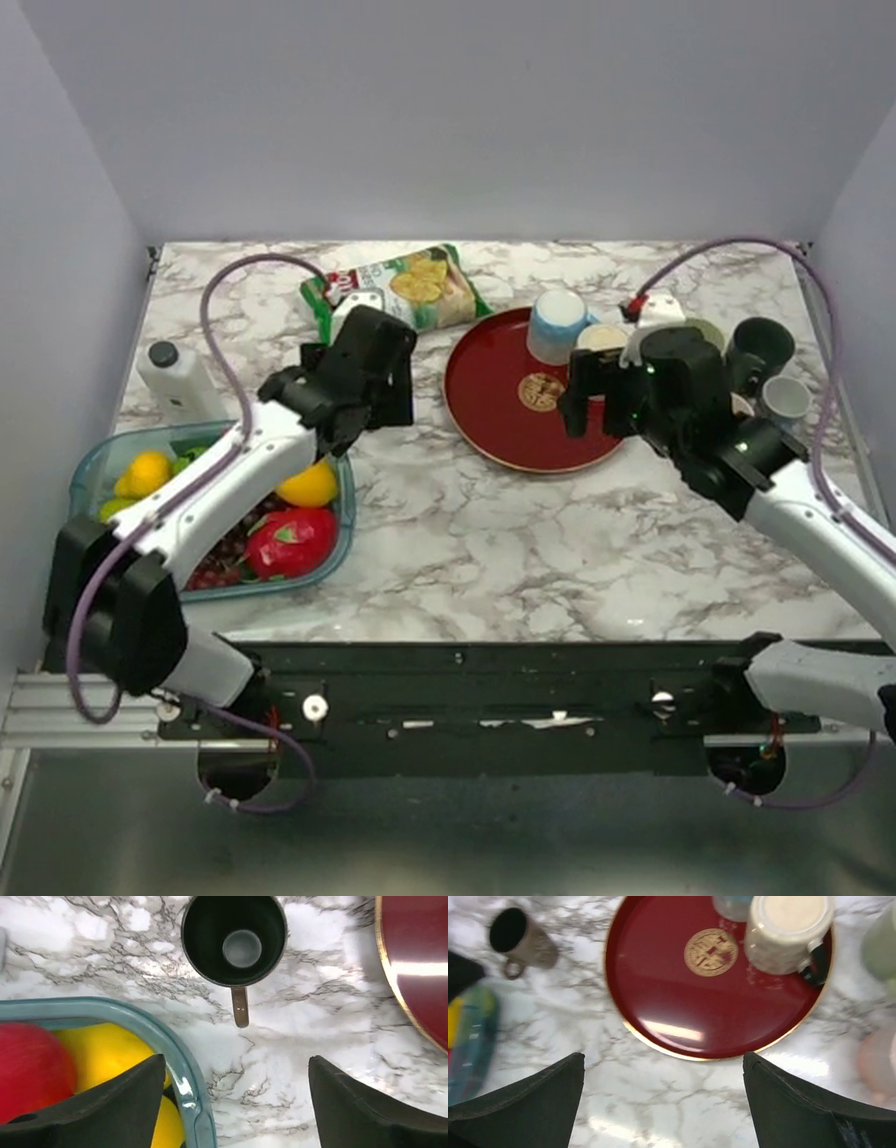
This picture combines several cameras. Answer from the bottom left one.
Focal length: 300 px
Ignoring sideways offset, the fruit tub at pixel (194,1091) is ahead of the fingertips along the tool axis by 0.015 m.
